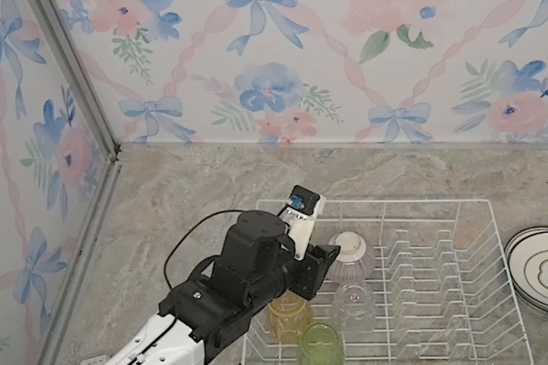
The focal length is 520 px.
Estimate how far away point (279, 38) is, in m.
1.048
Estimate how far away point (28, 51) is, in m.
0.944
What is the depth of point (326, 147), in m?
1.224
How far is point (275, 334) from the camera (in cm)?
89.1
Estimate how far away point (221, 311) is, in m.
0.556
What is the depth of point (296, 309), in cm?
84.6
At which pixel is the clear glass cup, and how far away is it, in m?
(353, 303), 0.854 m
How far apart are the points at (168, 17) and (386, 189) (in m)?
0.570
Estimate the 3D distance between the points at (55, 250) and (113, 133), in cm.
32.6
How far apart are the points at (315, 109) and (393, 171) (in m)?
0.227
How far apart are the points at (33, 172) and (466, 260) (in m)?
0.838
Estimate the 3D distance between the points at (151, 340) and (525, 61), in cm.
93.0
